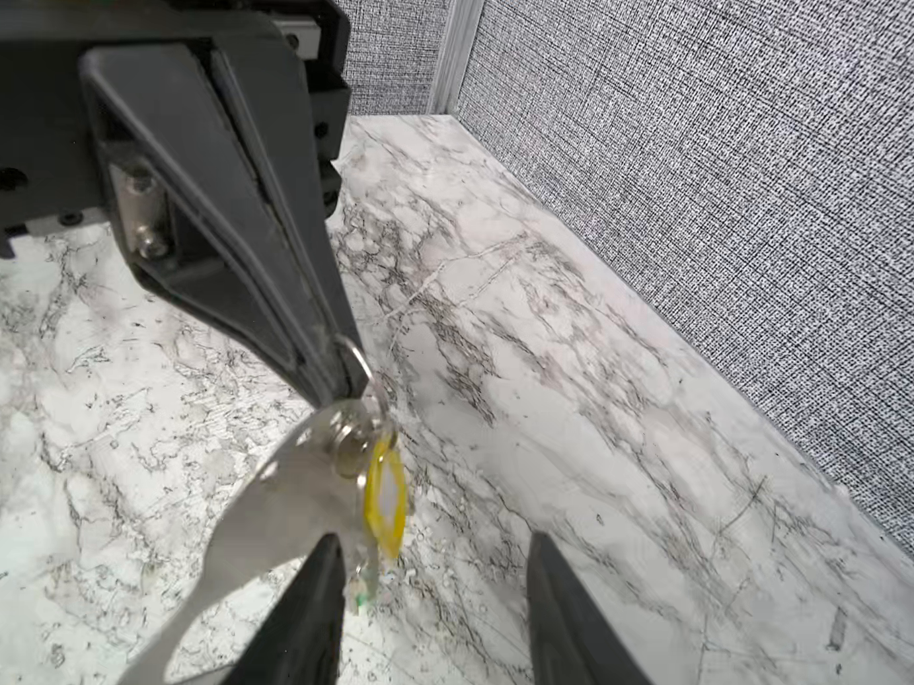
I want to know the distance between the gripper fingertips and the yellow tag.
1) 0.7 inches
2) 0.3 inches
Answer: 1
